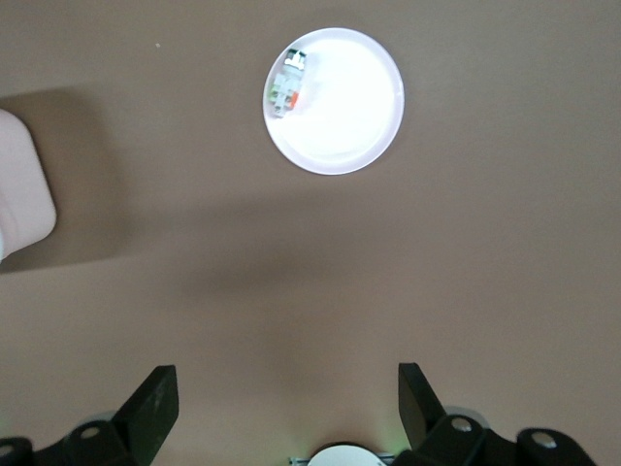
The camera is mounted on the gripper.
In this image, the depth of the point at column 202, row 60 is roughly 51cm.
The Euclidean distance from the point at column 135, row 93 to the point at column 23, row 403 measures 60cm.
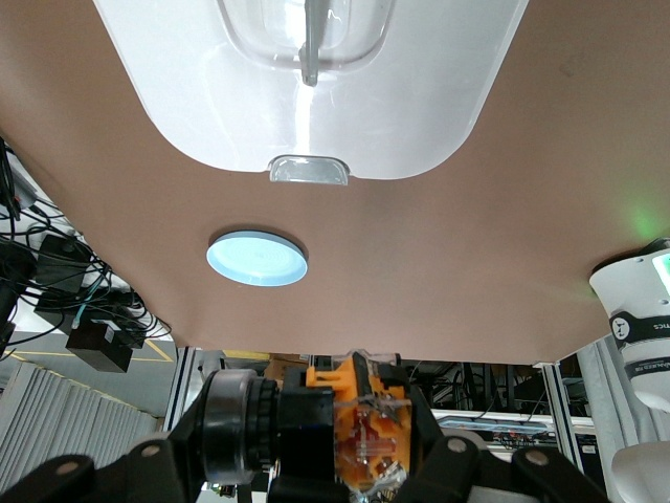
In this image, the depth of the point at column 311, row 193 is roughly 59cm.
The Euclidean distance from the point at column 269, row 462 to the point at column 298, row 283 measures 73cm.
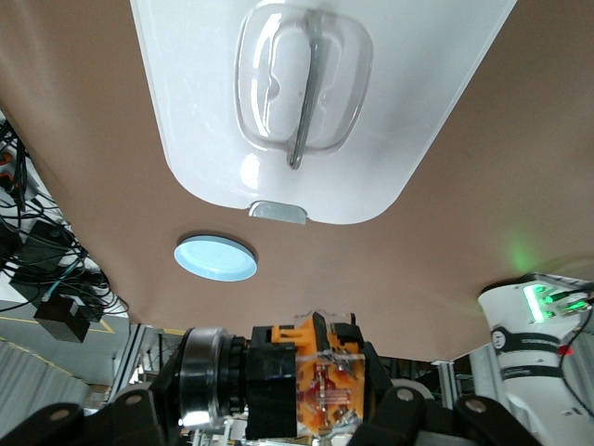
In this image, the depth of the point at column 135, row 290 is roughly 104cm.
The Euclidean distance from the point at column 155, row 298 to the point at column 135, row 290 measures 7cm.
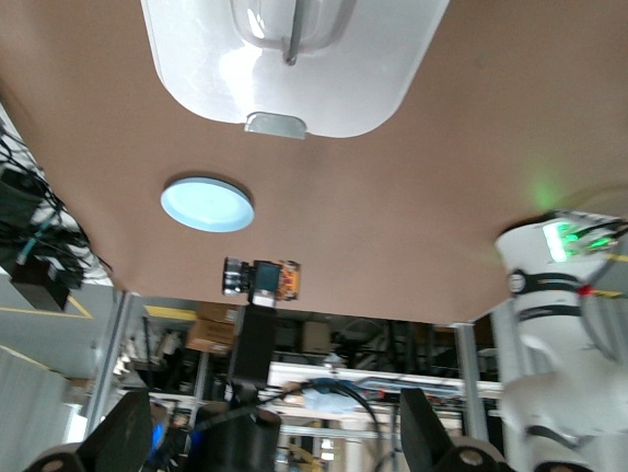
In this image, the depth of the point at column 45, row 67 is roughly 58cm.
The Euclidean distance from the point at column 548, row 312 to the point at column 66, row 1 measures 90cm.
